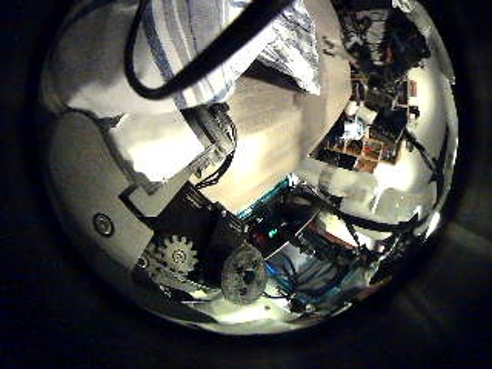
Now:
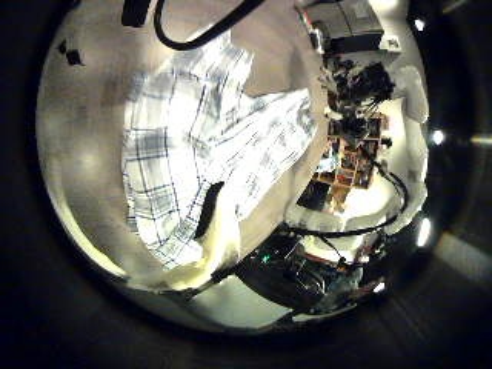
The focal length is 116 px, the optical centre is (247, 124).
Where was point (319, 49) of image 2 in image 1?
out of view
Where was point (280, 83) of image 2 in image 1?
out of view
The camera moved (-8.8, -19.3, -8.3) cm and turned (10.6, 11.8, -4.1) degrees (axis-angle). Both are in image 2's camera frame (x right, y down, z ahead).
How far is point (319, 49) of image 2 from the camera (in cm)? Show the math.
Match in image 1: out of view, so can't triangulate
Depth by eye ≈ 56.4 cm
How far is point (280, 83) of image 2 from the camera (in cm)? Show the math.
Match in image 1: out of view, so can't triangulate
Depth by eye ≈ 29.7 cm
